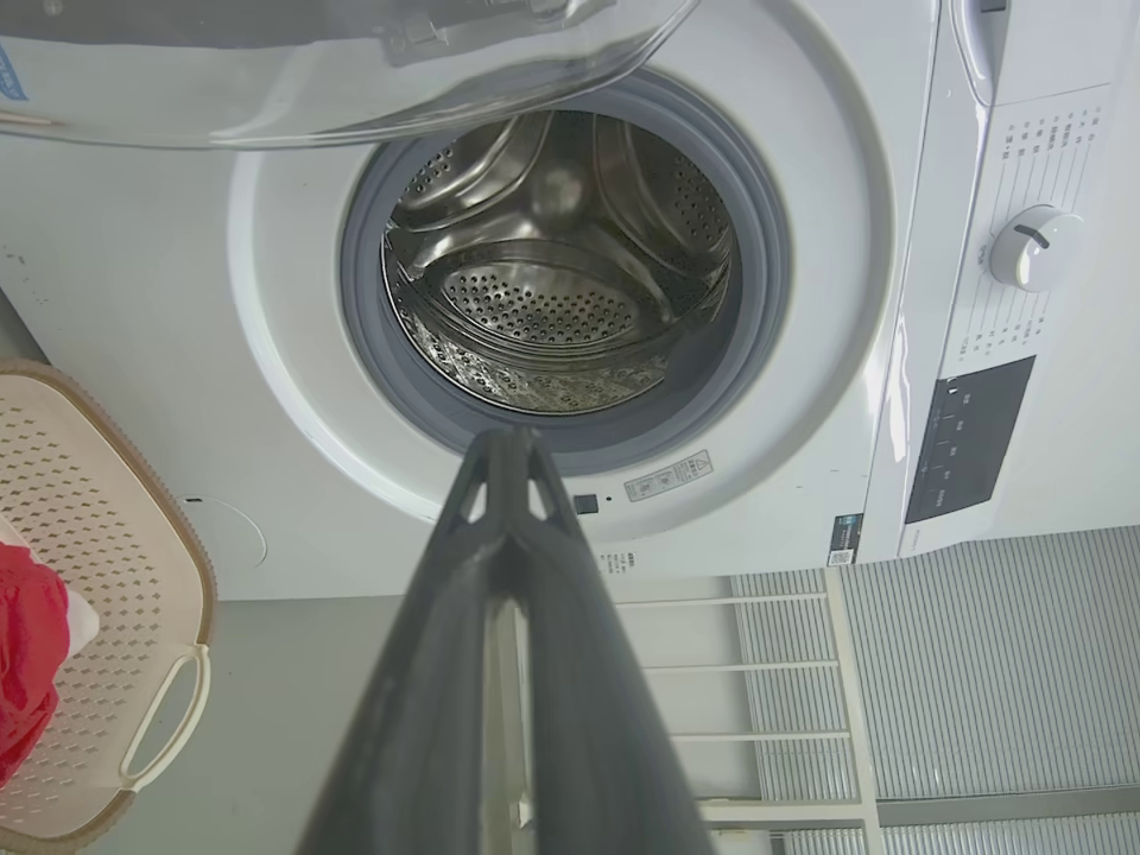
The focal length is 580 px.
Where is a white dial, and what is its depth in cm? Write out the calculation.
Pixel: (1036, 247)
Edge pixels: (1021, 288), (1052, 206)
Span in the image = √((1052 − 1021)² + (288 − 206)²) = 88 px
Physical span ≈ 5.6 cm
Depth = focal length × physical span ÷ span in the image = 580 × 5.6 ÷ 88 = 36.9 cm
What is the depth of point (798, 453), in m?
0.493
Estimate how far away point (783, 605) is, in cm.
206.7
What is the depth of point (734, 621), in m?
2.165
